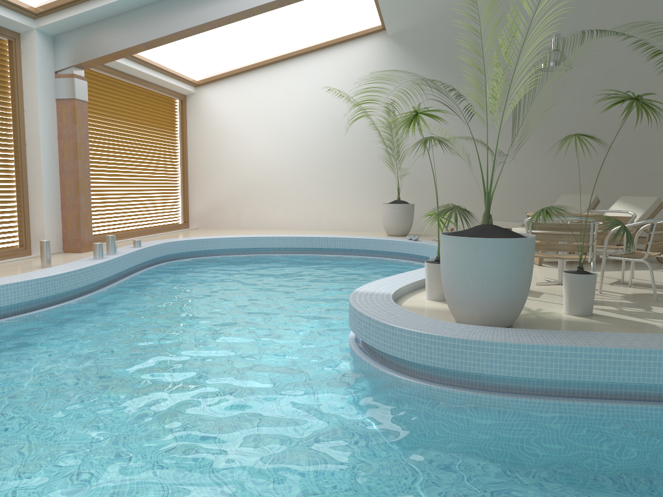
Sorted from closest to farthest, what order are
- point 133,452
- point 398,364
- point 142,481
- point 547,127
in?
point 142,481 < point 133,452 < point 398,364 < point 547,127

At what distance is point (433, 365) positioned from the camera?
3556mm

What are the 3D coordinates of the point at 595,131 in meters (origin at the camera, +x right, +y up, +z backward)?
(5.32, 2.36, -11.58)

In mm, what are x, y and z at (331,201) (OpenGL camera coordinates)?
(7, 1034, -12646)

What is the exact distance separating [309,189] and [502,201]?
414cm

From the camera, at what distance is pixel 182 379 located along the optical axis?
368cm

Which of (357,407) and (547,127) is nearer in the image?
(357,407)

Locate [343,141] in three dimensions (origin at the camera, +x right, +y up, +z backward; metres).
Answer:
(0.26, 2.33, -12.46)

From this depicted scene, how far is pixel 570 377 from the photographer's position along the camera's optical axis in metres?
3.31

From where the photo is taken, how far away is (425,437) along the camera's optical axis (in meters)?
2.85

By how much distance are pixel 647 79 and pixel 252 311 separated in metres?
9.83

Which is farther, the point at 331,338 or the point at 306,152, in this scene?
the point at 306,152

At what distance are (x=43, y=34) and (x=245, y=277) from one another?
14.2 ft

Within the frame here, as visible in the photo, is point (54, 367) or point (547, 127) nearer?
point (54, 367)

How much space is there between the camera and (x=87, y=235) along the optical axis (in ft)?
27.8

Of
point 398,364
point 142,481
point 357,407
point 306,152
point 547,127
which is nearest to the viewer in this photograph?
point 142,481

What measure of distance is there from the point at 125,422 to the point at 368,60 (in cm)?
1058

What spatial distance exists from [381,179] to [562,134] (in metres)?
3.80

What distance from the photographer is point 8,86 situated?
312 inches

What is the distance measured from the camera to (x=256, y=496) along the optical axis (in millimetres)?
2304

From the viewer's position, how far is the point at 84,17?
303 inches

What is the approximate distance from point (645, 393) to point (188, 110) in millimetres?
11578

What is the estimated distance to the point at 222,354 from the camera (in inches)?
167
